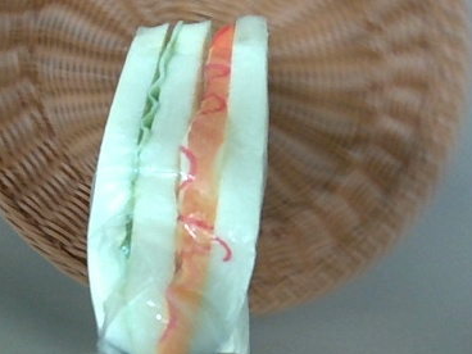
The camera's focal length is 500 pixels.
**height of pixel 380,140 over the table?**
1.1 inches

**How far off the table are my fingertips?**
7.4 inches

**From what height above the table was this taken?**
12.6 inches

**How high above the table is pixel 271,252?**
1.3 inches

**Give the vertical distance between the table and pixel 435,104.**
2.2 inches

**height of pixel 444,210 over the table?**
0.0 inches

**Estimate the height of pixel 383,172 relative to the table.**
1.5 inches

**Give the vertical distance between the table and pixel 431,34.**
2.0 inches

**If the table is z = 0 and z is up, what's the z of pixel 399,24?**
1.3 inches

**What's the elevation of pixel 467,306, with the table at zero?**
0.0 inches

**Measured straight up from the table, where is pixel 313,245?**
1.6 inches

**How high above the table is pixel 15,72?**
0.8 inches

